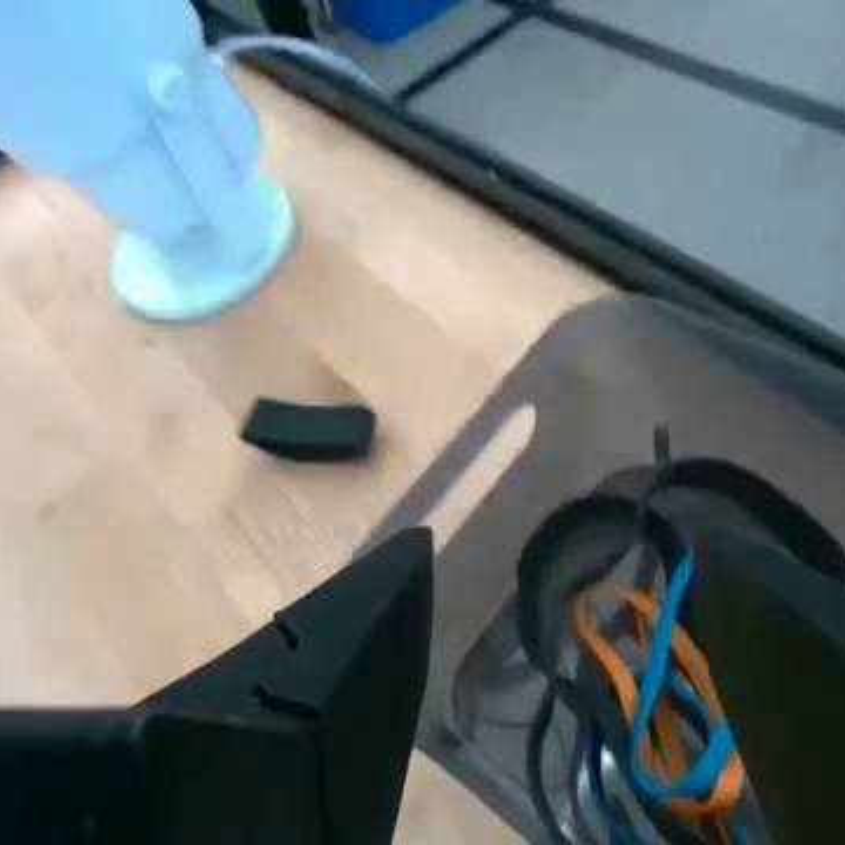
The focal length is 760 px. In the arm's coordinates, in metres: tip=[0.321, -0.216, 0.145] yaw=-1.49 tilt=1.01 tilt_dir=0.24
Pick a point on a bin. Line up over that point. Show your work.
Bin: at (674, 353)
Spot straight below the gripper: (632, 751)
Gap right in the picture ≈ 0.027 m
Gap up in the picture ≈ 0.106 m
Picture right, in the arm's axes = (cos(yaw), sin(yaw)) = (cos(-1.49), sin(-1.49)) = (0.081, -0.997)
Picture up, in the arm's axes = (-sin(yaw), cos(yaw)) = (0.997, 0.081)
Move = gap right × picture right + gap up × picture up = 0.027 × (0.081, -0.997) + 0.106 × (0.997, 0.081) = (0.108, -0.018) m
Target = tip + move = (0.321, -0.216) + (0.108, -0.018) = (0.429, -0.234) m
Length of the move = √(0.108² + (-0.018)²) = 0.109 m
Already lined up (within 0.02 m)? 0.109 ≥ 0.02, so no
